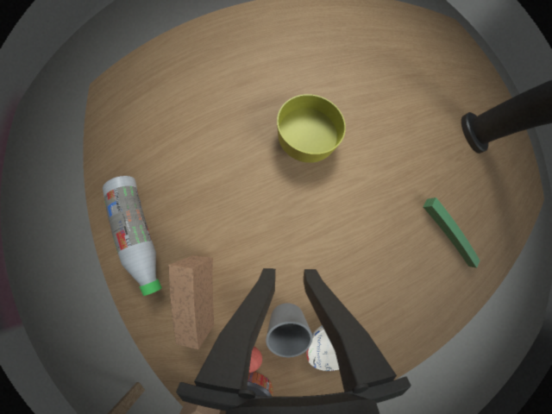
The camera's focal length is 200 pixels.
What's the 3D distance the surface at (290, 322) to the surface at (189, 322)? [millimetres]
106
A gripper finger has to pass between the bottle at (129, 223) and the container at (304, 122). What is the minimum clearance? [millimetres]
205
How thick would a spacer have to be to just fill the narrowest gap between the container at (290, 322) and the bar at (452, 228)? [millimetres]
230
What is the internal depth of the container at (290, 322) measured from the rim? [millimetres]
52
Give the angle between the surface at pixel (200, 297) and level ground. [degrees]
90
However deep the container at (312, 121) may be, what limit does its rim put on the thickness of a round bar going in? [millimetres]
79
